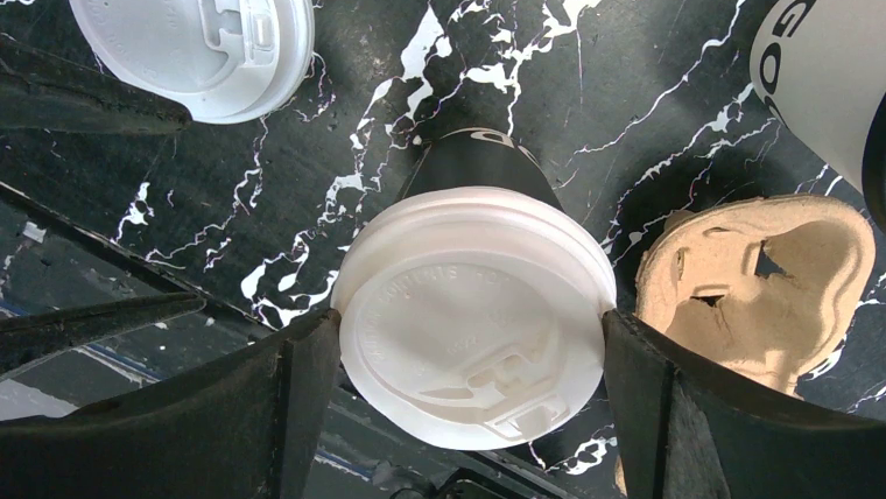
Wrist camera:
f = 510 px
[INFO] the large white lid at pixel (201,36) fingertip range: 0.158 m
[INFO] the white cup at pixel (870,57) left/right of gripper: right
[INFO] TCP advance needed to reach the white cup at pixel (870,57): 0.049 m
